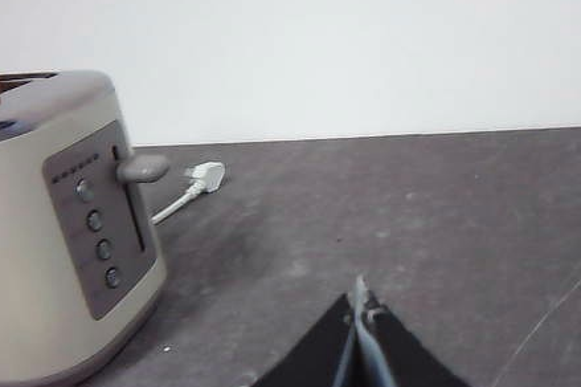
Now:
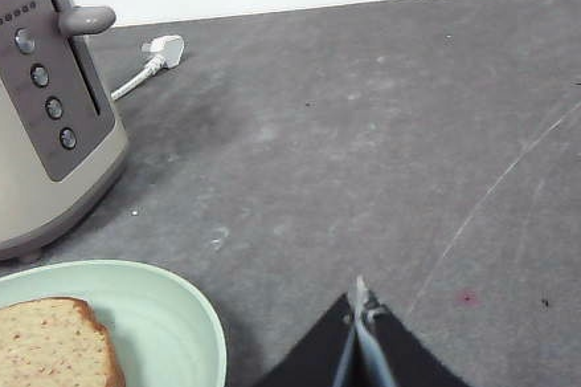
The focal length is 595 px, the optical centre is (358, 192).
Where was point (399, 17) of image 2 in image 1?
[428, 153]
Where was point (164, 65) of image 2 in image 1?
[204, 190]
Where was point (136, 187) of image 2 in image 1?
[170, 320]
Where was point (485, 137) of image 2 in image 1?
[512, 289]
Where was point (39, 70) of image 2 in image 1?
[94, 216]
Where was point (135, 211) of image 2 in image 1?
[167, 347]
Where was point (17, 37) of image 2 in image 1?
[79, 187]
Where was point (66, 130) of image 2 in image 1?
[112, 270]
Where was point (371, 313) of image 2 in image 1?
on the gripper
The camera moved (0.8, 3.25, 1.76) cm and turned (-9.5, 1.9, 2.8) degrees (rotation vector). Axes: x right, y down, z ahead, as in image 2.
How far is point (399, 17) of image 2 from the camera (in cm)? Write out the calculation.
Same point in image 1: (428, 153)
Lens distortion: small
Corrected for the turn = (428, 153) rotated by (9.5, -1.9, -2.8) degrees = (405, 49)
Parallax in y = 49 - 17 = 32 px
Pixels from centre = 49 - 192 = -143 px
Depth = (focal length * move down - pixels from centre * move ahead) / parallax = (595 * 3.25 - (-143) * 1.76) / 32 = (1933.75 - (-251.68)) / 32 = 2185.43 / 32 = 68.3 cm
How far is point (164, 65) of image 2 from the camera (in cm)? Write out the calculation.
Same point in image 1: (204, 190)
Lens distortion: small
Corrected for the turn = (204, 190) rotated by (9.5, -1.9, -2.8) degrees = (178, 98)
Parallax in y = 98 - 65 = 33 px
Pixels from centre = 98 - 192 = -94 px
Depth = (focal length * move down - pixels from centre * move ahead) / parallax = (595 * 3.25 - (-94) * 1.76) / 33 = (1933.75 - (-165.44)) / 33 = 2099.19 / 33 = 63.6 cm
